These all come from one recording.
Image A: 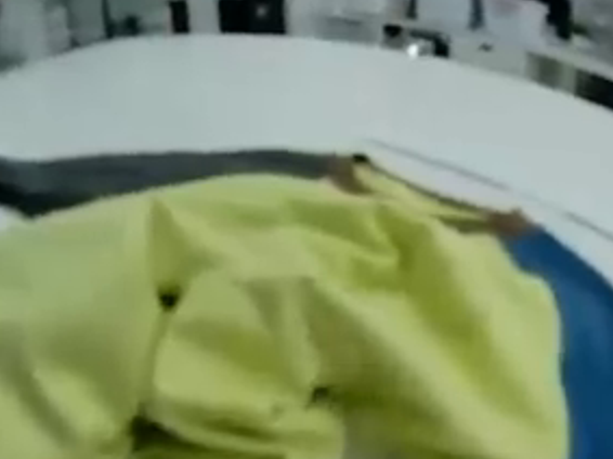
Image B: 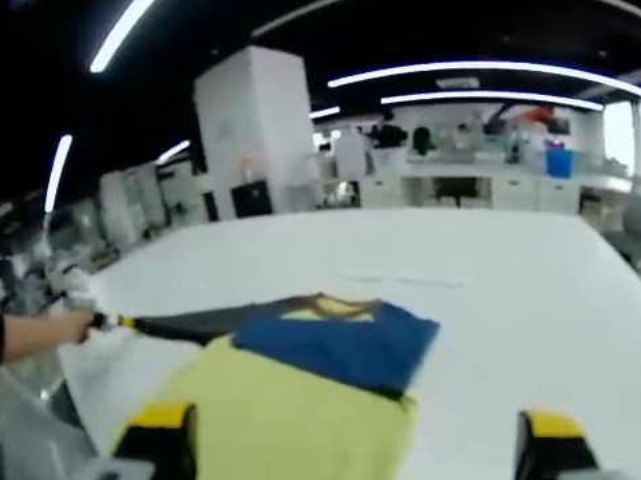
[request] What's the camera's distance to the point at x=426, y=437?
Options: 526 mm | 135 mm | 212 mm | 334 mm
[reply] 212 mm
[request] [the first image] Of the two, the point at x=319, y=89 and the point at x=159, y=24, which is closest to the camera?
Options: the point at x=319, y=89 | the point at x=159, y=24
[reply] the point at x=319, y=89
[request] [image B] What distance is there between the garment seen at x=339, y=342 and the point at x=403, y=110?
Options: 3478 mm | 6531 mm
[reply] 6531 mm
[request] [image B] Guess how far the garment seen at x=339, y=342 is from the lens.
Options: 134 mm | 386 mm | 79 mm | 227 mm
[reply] 386 mm
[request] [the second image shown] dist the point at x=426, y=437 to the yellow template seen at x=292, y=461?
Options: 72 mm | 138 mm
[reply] 138 mm
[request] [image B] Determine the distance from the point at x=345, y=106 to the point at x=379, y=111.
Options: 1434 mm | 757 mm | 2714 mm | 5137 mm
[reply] 757 mm
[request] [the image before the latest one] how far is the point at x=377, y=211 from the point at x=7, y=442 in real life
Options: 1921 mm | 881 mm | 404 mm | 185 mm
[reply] 185 mm
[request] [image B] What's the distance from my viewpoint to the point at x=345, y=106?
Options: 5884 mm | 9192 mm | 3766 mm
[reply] 5884 mm
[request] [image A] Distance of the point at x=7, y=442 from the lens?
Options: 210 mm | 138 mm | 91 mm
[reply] 91 mm
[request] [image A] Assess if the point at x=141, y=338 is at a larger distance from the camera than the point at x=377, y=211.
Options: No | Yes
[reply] No
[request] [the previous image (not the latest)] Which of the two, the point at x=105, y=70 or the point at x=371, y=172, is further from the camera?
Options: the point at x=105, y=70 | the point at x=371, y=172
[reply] the point at x=105, y=70
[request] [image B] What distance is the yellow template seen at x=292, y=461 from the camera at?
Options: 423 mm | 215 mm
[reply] 215 mm
